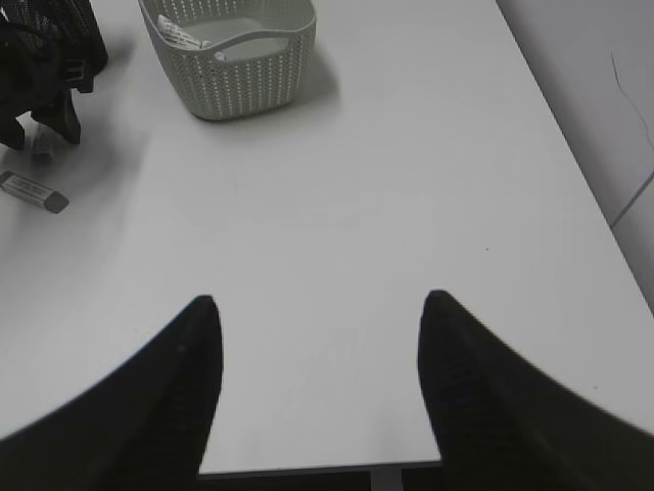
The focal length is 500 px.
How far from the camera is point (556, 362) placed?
354mm

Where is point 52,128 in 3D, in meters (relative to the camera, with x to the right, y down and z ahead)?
(-0.234, -0.083, 0.427)

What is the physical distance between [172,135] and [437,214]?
26.0 cm

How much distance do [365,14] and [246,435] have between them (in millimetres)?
499

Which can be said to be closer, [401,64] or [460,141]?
[460,141]

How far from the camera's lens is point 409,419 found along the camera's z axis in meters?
0.327

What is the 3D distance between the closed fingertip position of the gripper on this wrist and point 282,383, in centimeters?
23.4

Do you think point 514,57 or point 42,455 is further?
point 514,57

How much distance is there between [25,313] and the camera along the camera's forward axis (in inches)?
14.36

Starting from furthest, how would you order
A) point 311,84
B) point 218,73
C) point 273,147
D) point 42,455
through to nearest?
point 311,84
point 273,147
point 218,73
point 42,455

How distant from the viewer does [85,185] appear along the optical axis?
17.34 inches

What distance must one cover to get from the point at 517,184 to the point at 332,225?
174 millimetres

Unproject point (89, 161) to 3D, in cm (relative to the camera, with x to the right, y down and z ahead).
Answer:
(-21.8, -5.9, 45.9)

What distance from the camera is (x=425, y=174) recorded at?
18.09 inches

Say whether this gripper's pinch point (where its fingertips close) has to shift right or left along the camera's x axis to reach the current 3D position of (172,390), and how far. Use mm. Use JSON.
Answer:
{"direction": "left", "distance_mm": 25}

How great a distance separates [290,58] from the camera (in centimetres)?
45.6

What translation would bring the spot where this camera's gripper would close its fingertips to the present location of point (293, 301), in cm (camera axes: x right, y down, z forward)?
(-2.6, 3.1, 25.5)

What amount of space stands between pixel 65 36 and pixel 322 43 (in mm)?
265

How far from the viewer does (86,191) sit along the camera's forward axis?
436mm

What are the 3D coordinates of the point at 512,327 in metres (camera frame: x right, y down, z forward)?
(0.134, 0.074, 0.369)

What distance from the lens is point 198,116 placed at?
1.634 ft

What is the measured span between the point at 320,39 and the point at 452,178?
0.811 ft

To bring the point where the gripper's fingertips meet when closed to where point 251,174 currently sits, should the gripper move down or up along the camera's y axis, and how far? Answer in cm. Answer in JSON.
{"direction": "up", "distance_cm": 7.3}

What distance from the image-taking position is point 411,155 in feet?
1.554

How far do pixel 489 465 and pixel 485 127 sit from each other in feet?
1.508

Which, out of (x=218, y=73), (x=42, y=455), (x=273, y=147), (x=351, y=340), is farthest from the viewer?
(x=273, y=147)

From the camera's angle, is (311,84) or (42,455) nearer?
(42,455)
